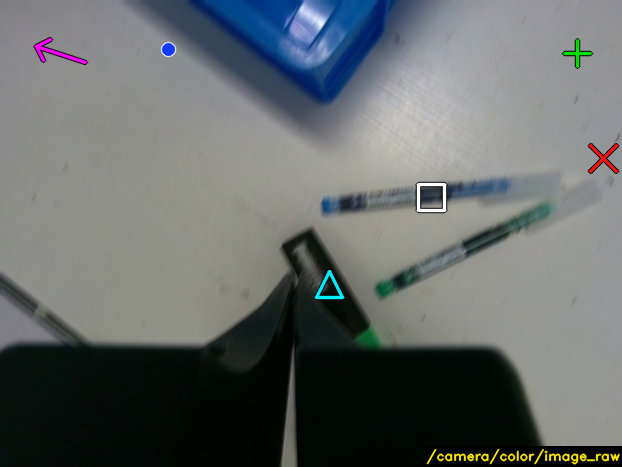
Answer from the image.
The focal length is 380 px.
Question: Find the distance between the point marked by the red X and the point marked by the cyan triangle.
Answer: 17.6 centimetres

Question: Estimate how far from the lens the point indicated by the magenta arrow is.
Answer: 25.9 centimetres

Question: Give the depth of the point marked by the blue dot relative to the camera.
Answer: 24.7 centimetres

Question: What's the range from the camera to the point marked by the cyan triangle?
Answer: 23.8 centimetres

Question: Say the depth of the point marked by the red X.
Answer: 21.9 centimetres

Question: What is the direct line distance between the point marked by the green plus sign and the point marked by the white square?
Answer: 11.4 centimetres

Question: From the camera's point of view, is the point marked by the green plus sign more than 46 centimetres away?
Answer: no

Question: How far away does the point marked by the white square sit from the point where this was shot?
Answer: 22.8 centimetres

